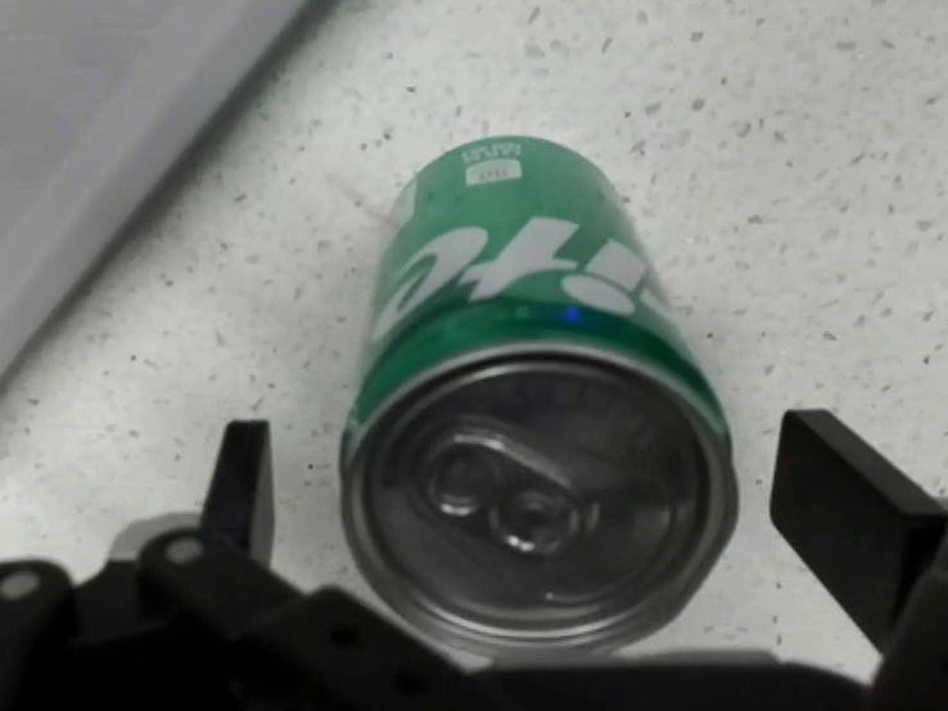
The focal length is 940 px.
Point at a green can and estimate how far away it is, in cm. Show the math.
Position in the image: (541, 490)
Opposite edges: (353, 405), (711, 388)
Span in the image = √((711 - 353)² + (405 - 388)²) = 358 px
True span ≈ 5.0 cm
Distance from the camera = focal length × true span / span in the image = 940 × 5.0 / 358 = 13.1 cm
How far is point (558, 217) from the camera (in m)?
0.161
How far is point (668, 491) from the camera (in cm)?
13.4
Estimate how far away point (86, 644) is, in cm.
10.5
